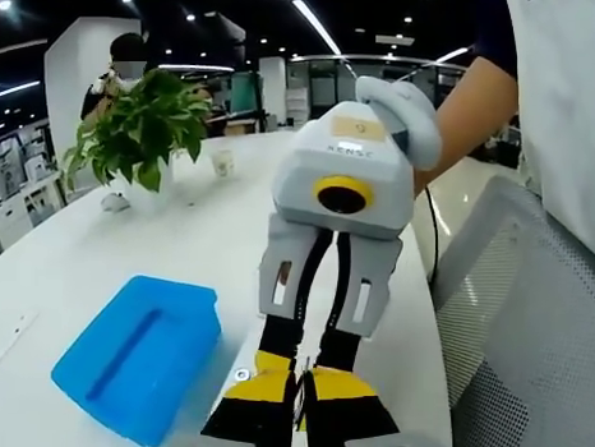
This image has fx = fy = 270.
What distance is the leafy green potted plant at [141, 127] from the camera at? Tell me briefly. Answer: The estimated depth of the leafy green potted plant at [141, 127] from the camera is 442mm.
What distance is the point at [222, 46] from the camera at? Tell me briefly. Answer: The estimated depth of the point at [222, 46] from the camera is 1546mm.
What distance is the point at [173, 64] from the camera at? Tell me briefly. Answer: The estimated depth of the point at [173, 64] from the camera is 4453mm.
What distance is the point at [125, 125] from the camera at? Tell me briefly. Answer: The estimated depth of the point at [125, 125] from the camera is 449mm.
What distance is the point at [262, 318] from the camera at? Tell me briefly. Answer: The estimated depth of the point at [262, 318] from the camera is 285mm.
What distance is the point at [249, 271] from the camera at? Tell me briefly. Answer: The estimated depth of the point at [249, 271] from the camera is 366mm.
